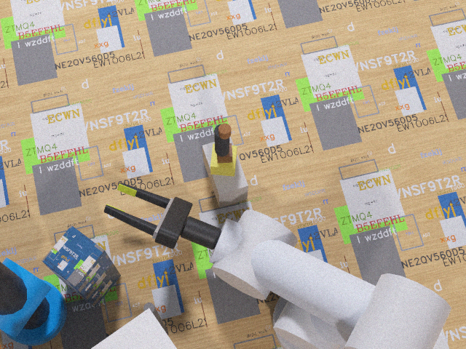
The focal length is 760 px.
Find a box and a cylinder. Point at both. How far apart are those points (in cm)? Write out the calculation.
Box: pixel (82, 266), depth ≈ 120.8 cm
Cylinder: pixel (224, 131), depth ≈ 122.0 cm
Gap across the image ≈ 31.0 cm
Depth gap = 122.0 − 120.8 = 1.2 cm
Total distance = √(gap across the image² + depth gap²) = √(31.0² + 1.2²) = 31.0 cm
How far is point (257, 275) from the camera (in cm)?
128.3
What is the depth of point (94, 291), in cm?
131.2
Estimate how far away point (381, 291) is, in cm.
108.1
